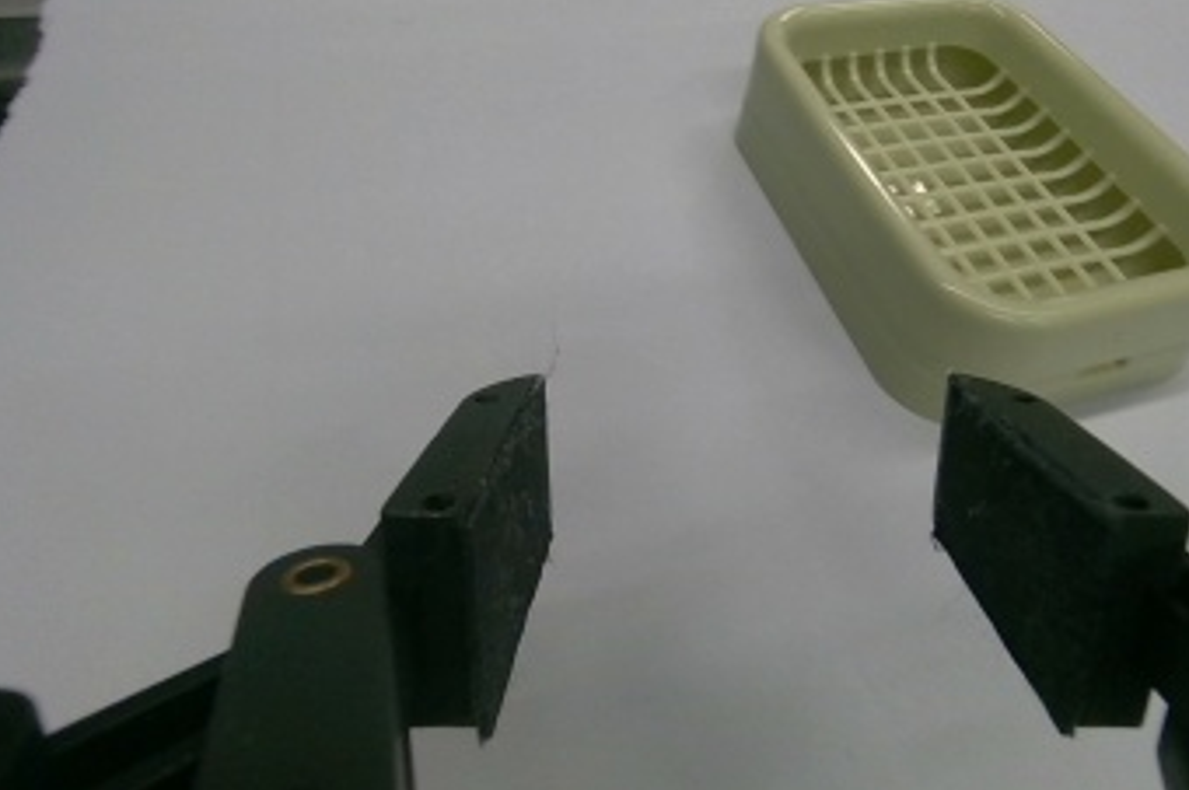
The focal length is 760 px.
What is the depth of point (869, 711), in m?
0.13
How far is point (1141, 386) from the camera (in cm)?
17.6
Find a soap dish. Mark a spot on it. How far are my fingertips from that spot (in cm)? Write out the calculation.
Where the fingertips would meet: at (733, 431), depth: about 11.2 cm
Soap dish: at (1033, 253), depth: about 18.2 cm
Forward = object depth - fingertip depth = 18.2 - 11.2 = 7.0 cm
Right of the fingertips: about 7.9 cm
Down from the fingertips: about -3.9 cm
Total distance = sqrt(forward^2 + right^2 + down^2) = sqrt(7.0^2 + 7.9^2 + (-3.9)^2) = 11.3 cm
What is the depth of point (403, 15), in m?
0.24
